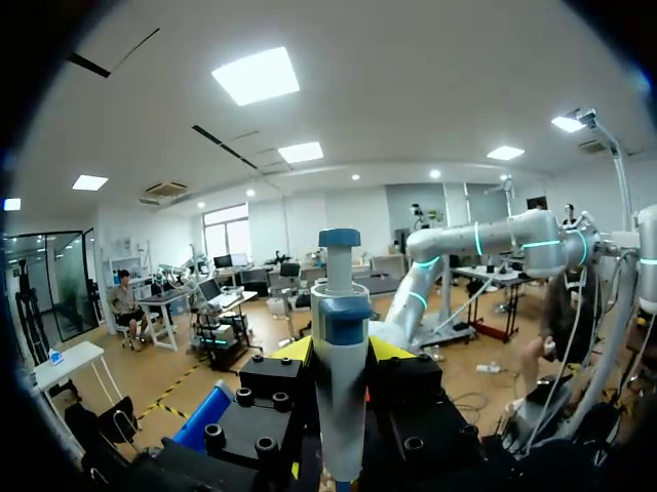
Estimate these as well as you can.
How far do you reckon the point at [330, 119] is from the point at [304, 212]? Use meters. ~3.29 m
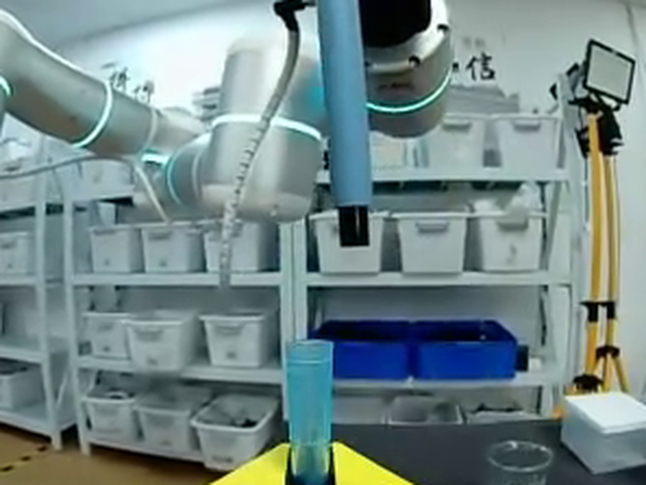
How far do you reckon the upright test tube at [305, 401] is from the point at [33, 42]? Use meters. ~0.56 m
